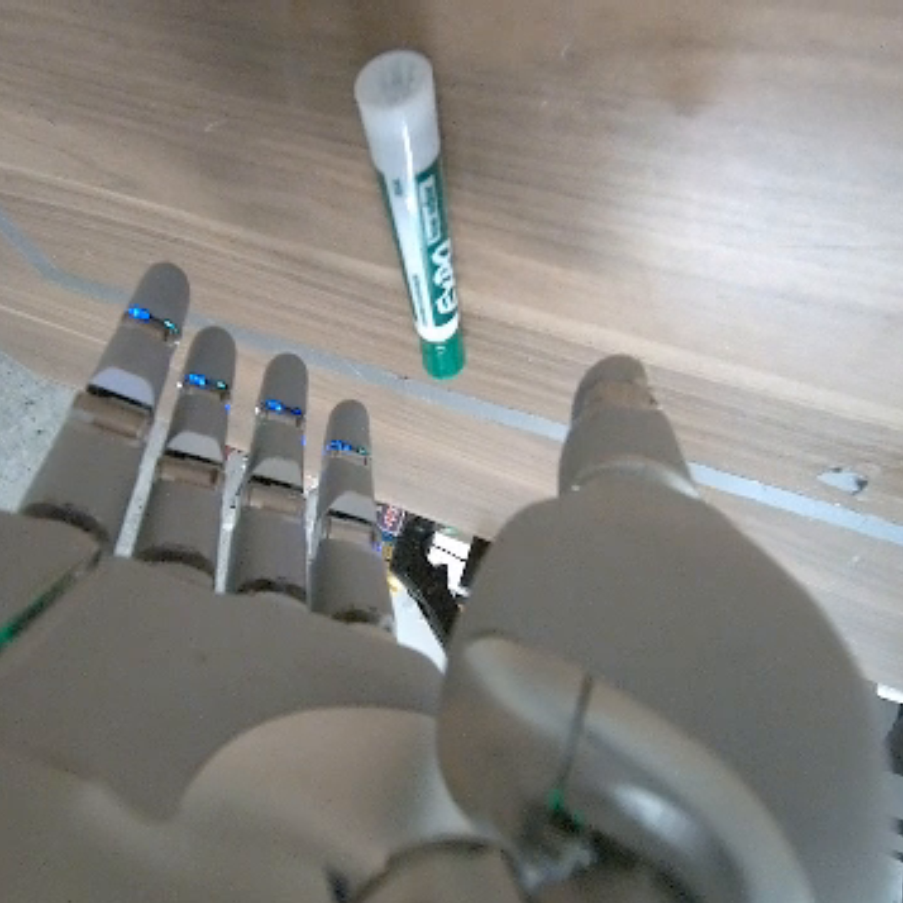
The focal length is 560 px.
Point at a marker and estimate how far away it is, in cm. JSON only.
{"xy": [395, 87], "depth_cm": 13.1}
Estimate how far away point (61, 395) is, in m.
0.686
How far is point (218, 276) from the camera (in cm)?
26.6
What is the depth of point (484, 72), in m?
0.131
